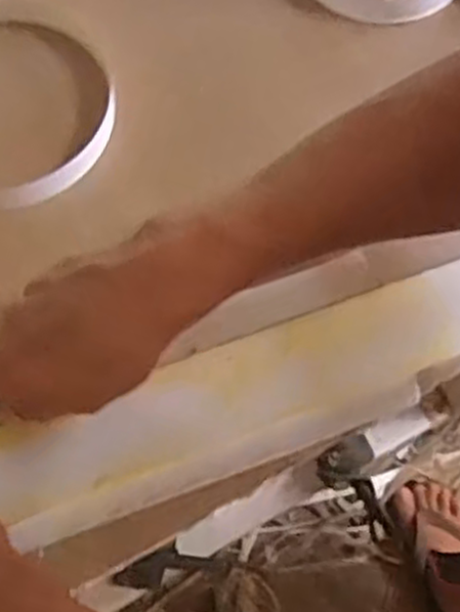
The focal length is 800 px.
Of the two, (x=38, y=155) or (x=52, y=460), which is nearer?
(x=52, y=460)

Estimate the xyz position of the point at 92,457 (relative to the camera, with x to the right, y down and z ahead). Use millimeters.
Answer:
(-71, 79, 414)

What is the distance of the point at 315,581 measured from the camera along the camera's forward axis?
1.177 metres

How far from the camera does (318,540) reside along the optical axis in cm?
118.5

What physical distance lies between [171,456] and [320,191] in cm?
17.7

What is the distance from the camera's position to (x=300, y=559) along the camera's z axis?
3.867 ft

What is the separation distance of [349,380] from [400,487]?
0.809 metres

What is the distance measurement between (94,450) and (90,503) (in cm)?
2.6

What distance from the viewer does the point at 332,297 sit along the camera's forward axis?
1.468 feet

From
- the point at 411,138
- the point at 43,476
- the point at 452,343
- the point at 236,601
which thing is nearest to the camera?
the point at 411,138

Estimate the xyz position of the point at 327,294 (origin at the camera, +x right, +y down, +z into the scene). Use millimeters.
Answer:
(54, -7, 447)

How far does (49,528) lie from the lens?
402 mm

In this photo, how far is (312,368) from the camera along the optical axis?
43.7 centimetres

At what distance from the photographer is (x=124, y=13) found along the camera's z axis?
494 millimetres

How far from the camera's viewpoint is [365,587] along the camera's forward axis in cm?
118.7

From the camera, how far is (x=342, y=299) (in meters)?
0.447

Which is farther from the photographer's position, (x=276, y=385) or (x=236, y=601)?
(x=236, y=601)

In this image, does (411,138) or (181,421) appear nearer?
(411,138)

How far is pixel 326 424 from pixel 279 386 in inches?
1.27

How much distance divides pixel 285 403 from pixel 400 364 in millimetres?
68

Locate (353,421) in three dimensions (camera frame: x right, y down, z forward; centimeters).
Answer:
(6.7, 6.2, 43.5)

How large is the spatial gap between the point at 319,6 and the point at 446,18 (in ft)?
0.269

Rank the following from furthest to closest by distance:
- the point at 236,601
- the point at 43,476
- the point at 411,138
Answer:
the point at 236,601 > the point at 43,476 > the point at 411,138
